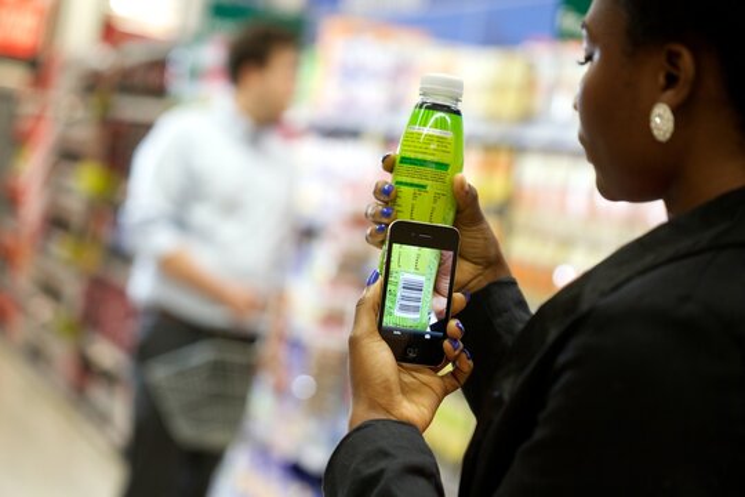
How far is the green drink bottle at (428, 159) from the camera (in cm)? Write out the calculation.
Edges: (442, 74), (418, 222)
True span ≈ 17.4 cm
Apparent span = √((442 − 418)² + (222 − 74)²) = 150 px
Focal length ≈ 1030 px
Distance = focal length × true span / apparent span = 1030 × 17.4 / 150 = 119.5 cm
